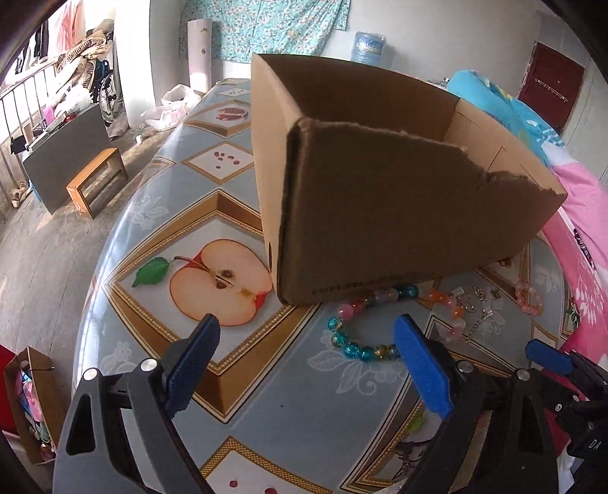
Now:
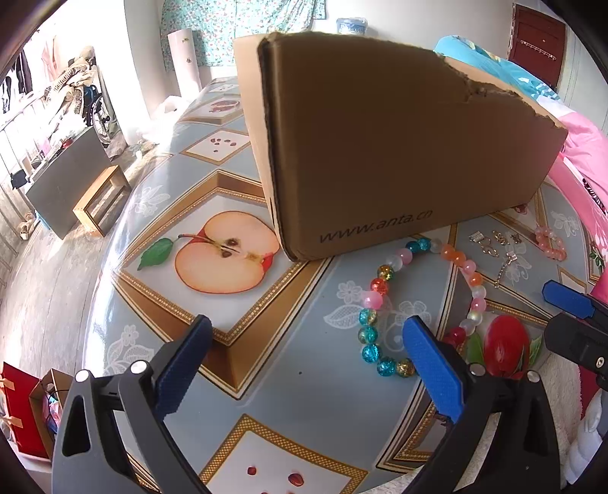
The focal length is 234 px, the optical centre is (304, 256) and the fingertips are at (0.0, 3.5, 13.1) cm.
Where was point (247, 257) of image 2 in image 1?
[241, 292]
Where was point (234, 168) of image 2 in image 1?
[235, 191]
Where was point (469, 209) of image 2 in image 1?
[455, 267]
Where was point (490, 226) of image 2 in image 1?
[472, 281]
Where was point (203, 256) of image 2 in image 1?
[197, 283]
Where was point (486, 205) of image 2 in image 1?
[473, 261]
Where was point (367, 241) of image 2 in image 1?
[354, 292]
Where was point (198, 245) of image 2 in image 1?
[194, 271]
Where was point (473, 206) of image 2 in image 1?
[459, 265]
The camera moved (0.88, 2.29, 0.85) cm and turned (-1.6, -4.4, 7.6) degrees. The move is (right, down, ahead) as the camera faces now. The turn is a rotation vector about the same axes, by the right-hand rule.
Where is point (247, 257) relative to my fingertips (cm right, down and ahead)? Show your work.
Same point in image 1: (241, 292)
Lens distortion: small
Without the rotation = (241, 292) rotated by (1.6, 4.4, -7.6) degrees = (265, 291)
Disparity in y = 291 - 257 = 34 px
Pixels from centre = 291 - 256 = 35 px
Depth = (focal length * move down - pixels from centre * move ahead) / disparity = (234 * 2.29 - 35 * 0.85) / 34 = (535.86 - 29.75) / 34 = 506.11 / 34 = 14.9 cm
Right of the camera = (x - centre x) * depth / focal length = (247 - 304) * 14.9 / 234 = -3.6 cm
Down from the camera = (y - centre y) * depth / focal length = (257 - 256) * 14.9 / 234 = 0.1 cm
Offset = (right, down, depth) - fingertips = (-3.6, 0.1, 14.9) - (0.0, 3.5, 13.1) = (-3.6, -3.4, 1.8) cm
Is that point where the fingertips would close? no
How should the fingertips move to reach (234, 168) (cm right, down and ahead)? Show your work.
Same point in image 1: (235, 191)
Lens distortion: too large to triangulate
Estimated depth ≈ 19.4 cm
Right of the camera ≈ -6.3 cm
Down from the camera ≈ -7.9 cm
Offset = (right, down, depth) - fingertips = (-6.3, -7.9, 19.4) - (0.0, 3.5, 13.1) = (-6.3, -11.4, 6.3) cm
Is that point where the fingertips would close? no
